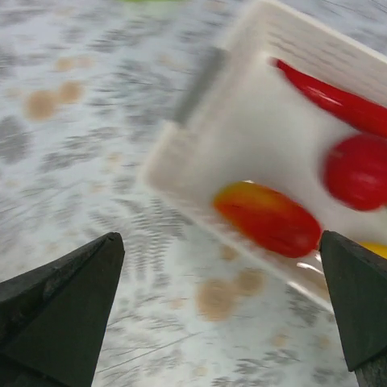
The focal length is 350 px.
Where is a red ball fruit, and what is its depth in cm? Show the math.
Pixel: (363, 170)
Endpoints: (340, 143), (386, 204)
Span in pixels = sqrt((386 - 340)^2 + (204 - 143)^2) = 76 px
Physical span: about 6.9 cm
Depth = focal length * physical span / span in pixels = 350 * 6.9 / 76 = 31.8 cm
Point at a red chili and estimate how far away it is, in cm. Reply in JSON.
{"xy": [353, 109], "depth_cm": 35.5}
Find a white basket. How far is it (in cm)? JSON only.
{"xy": [215, 104], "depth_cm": 37.7}
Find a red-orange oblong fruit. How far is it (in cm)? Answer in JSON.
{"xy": [269, 217], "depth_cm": 33.3}
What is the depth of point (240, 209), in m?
0.339
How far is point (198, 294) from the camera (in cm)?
38.1
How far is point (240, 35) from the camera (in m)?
0.323
